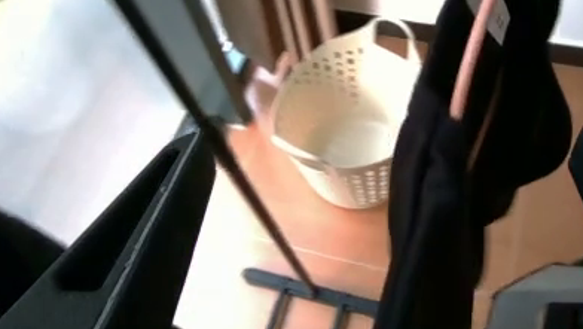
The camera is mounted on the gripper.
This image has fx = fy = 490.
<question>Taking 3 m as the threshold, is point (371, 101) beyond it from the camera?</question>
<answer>No</answer>
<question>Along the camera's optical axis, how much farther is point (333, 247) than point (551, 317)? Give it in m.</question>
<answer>Roughly 0.47 m</answer>
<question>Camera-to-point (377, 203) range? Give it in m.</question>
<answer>Roughly 1.37 m</answer>
